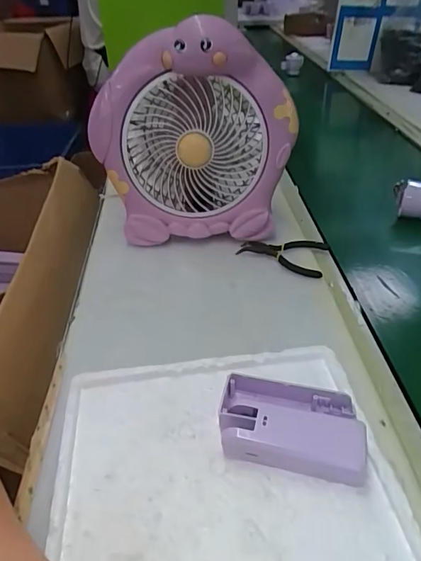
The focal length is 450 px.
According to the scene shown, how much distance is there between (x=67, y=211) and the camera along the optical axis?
774mm

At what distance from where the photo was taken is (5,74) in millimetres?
2260

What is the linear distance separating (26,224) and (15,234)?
0.139 ft

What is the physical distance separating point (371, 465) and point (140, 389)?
0.205 meters

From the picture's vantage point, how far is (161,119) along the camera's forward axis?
22.66 inches

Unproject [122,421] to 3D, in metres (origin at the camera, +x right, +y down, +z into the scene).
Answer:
(-0.077, 0.124, 0.391)

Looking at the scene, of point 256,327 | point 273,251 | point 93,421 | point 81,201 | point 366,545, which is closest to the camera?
point 366,545

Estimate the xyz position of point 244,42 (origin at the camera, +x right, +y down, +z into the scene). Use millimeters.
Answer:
(40, -276, 519)

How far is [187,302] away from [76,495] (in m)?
0.270

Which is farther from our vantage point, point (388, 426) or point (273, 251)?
point (273, 251)

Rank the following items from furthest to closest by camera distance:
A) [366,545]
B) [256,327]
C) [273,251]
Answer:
[273,251] > [256,327] > [366,545]

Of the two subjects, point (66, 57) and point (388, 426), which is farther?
point (66, 57)

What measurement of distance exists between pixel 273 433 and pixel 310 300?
22.4cm

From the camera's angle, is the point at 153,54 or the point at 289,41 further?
the point at 289,41

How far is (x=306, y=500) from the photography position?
331 mm

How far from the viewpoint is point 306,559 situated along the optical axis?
0.299 metres

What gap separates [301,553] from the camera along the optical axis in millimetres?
302

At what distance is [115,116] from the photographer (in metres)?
0.578

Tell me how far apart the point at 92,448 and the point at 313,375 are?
0.211 meters

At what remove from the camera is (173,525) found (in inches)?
12.47

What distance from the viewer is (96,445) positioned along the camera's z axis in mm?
370

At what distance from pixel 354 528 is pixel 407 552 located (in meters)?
0.035

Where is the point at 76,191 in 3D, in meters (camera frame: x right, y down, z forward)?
(-0.250, -0.167, 0.838)
